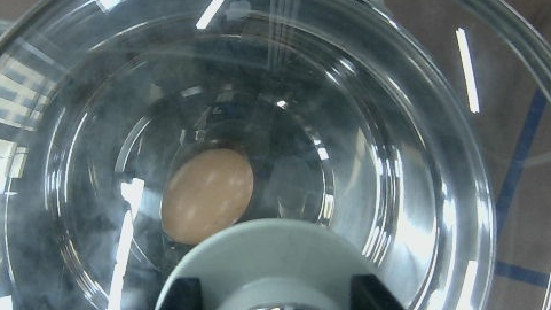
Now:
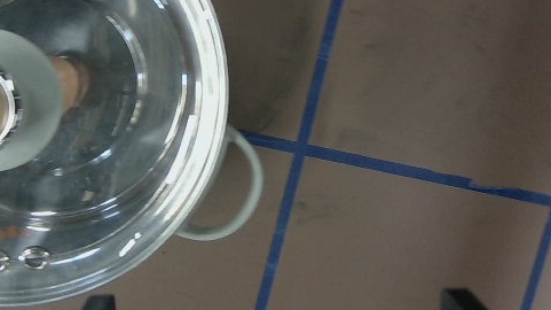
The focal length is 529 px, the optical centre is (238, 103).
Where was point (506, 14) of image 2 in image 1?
out of view
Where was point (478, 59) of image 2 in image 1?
out of view
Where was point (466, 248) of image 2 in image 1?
out of view
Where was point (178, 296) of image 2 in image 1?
out of view
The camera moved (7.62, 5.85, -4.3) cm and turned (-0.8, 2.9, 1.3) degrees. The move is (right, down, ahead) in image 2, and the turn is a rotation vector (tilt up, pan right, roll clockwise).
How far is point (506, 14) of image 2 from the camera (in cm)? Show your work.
Match in image 1: out of view, so can't triangulate
Depth by eye ≈ 42.5 cm
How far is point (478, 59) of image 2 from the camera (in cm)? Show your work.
Match in image 1: out of view, so can't triangulate
Depth by eye ≈ 42.8 cm
